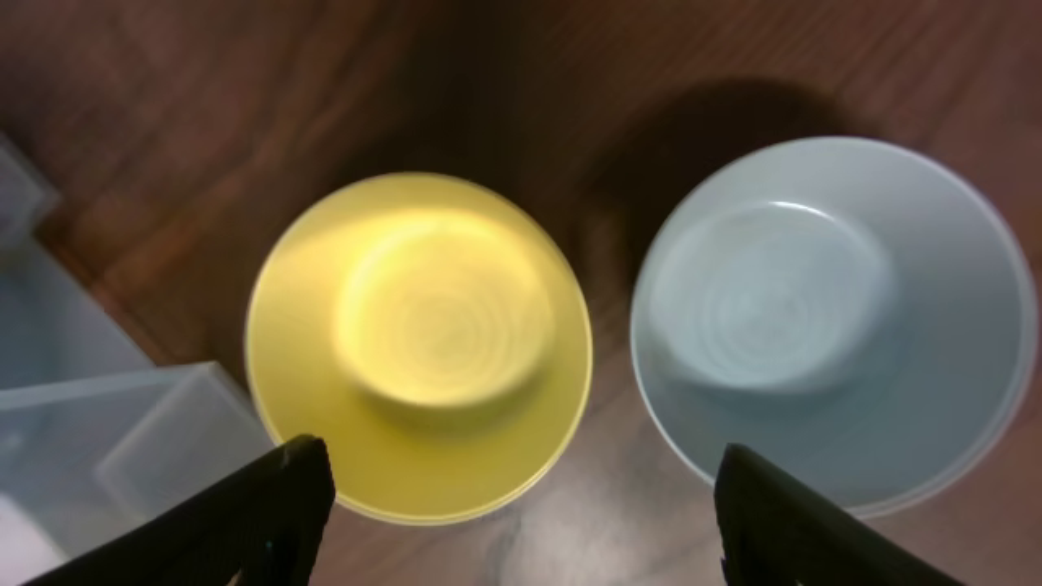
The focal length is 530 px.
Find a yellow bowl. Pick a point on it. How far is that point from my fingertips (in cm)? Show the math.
Where the fingertips would meet: at (515, 484), depth ≈ 9.5 cm
Yellow bowl: at (420, 344), depth ≈ 21.7 cm
Forward = object depth - fingertip depth = 21.7 - 9.5 = 12.2 cm
Right of the fingertips ≈ -3.9 cm
Down from the fingertips ≈ -1.3 cm
Straight-line distance = √(forward² + right² + down²) = √(12.2² + (-3.9)² + (-1.3)²) = 12.9 cm
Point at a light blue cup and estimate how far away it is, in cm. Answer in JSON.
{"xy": [834, 327], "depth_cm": 20.2}
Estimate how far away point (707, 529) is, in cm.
21.3
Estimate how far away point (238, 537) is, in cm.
6.7
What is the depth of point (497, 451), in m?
0.202
